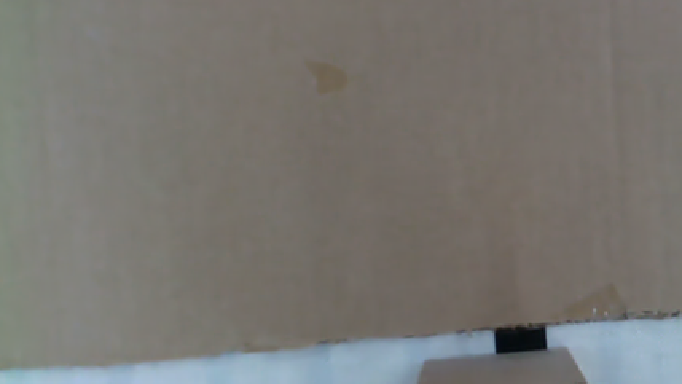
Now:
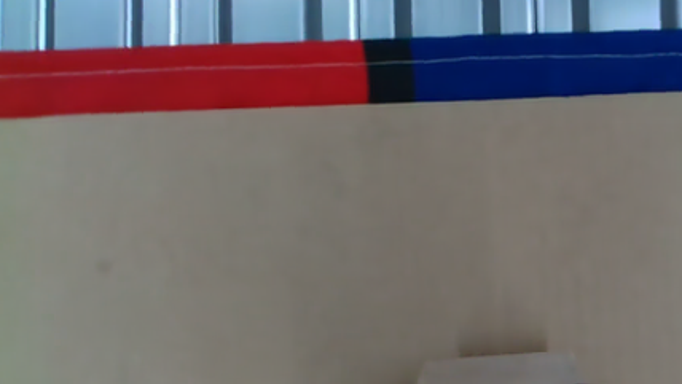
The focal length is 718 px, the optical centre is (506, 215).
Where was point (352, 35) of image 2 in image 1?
out of view
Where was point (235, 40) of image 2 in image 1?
out of view
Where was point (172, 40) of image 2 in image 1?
out of view
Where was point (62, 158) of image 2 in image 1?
out of view
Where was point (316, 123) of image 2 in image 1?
out of view
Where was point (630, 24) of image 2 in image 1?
out of view
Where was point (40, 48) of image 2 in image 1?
out of view
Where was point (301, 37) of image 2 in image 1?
out of view
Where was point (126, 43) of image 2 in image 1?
out of view
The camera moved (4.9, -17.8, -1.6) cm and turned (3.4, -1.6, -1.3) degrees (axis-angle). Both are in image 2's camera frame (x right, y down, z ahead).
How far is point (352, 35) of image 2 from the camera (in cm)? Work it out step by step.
In image 1: out of view, so can't triangulate
Depth by eye ≈ 32.0 cm
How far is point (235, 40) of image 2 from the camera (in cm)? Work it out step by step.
In image 1: out of view, so can't triangulate
Depth by eye ≈ 32.0 cm
